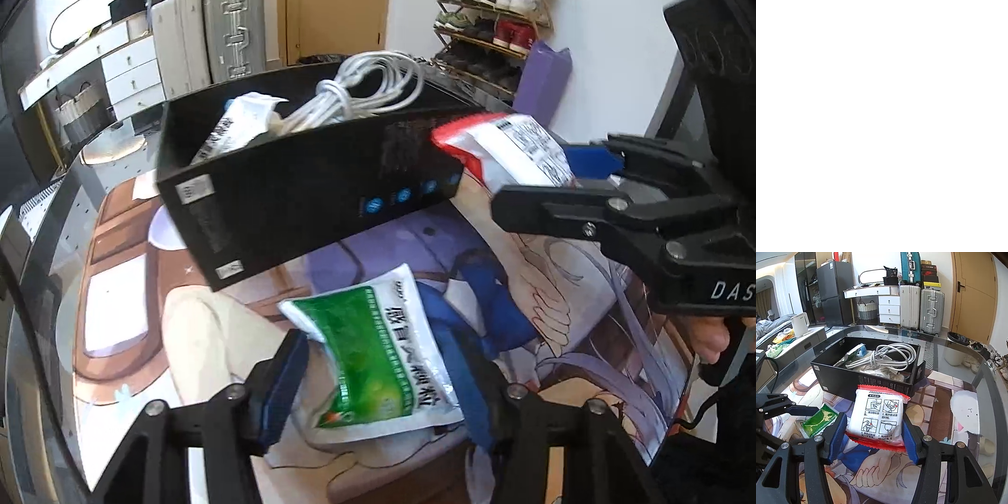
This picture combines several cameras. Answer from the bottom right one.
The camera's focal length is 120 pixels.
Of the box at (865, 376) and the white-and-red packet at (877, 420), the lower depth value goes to the white-and-red packet.
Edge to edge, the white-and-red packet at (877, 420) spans 5cm.
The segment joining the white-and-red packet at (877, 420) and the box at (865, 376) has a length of 8cm.
